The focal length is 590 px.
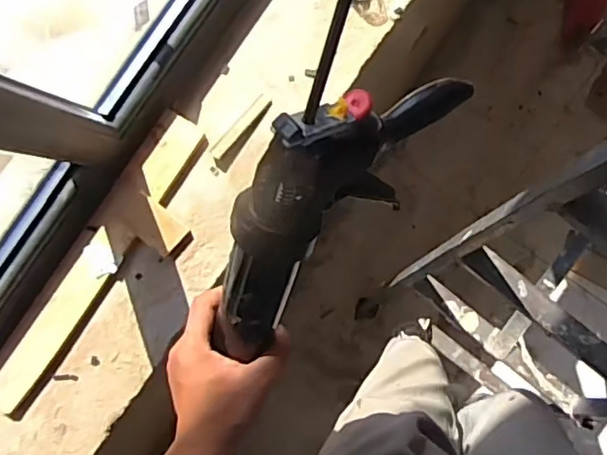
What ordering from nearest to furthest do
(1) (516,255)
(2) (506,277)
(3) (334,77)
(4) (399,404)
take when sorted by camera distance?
(4) (399,404) → (2) (506,277) → (3) (334,77) → (1) (516,255)

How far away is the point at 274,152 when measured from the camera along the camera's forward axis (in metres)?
0.38

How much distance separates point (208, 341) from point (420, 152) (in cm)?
123.8

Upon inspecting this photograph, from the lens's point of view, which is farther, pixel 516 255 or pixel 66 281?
pixel 516 255

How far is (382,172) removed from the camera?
160.6cm

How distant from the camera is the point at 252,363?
0.50m

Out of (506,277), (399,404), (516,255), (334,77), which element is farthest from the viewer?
(516,255)

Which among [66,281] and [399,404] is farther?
[66,281]

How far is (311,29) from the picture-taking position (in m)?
0.94

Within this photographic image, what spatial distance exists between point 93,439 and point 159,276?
0.28 meters

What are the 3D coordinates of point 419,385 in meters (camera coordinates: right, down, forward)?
(0.161, 0.217, 0.797)

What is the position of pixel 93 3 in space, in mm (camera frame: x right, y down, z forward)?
(-488, -529, 1452)

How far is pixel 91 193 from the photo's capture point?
94.7cm

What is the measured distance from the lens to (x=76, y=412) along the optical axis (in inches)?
39.27

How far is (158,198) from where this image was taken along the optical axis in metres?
0.96

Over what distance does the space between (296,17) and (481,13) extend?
2.782ft

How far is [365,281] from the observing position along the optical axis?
166.1cm

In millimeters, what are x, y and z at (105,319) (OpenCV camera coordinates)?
(-310, 145, 986)

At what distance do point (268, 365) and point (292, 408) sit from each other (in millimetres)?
1200

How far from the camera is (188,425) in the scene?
48.3cm

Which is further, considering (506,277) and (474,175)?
(474,175)

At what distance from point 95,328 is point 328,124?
0.73 m

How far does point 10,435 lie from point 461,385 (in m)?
1.10
